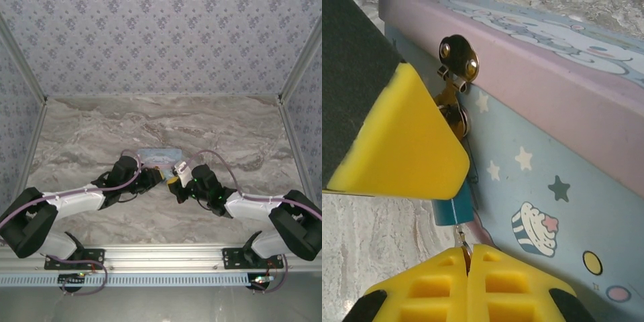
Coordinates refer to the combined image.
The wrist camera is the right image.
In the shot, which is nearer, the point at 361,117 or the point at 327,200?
the point at 361,117

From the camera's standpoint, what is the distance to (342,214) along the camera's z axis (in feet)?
0.658

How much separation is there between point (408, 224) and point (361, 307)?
135 mm

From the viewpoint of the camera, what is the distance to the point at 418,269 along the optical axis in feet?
0.242

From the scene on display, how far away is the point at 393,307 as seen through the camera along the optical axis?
57 mm

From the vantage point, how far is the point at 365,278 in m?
0.171

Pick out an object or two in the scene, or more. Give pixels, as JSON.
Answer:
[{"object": "thin key", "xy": [462, 237]}, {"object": "small teal padlock", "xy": [452, 209]}]

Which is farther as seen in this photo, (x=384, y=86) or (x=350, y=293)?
(x=350, y=293)

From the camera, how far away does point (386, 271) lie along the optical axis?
0.562 ft

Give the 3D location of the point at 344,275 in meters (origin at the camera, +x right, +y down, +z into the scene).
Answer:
(-0.097, 0.080, 0.174)

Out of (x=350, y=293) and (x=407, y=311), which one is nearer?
(x=407, y=311)

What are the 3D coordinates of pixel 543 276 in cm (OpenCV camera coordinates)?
(1.6, 3.1, 7.0)

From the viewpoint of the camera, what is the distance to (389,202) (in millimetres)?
200

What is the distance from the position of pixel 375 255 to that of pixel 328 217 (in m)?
0.058

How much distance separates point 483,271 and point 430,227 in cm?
11.8

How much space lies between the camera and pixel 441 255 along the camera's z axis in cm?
8.2

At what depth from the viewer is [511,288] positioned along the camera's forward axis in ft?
0.242

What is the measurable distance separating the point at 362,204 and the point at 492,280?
0.536 ft
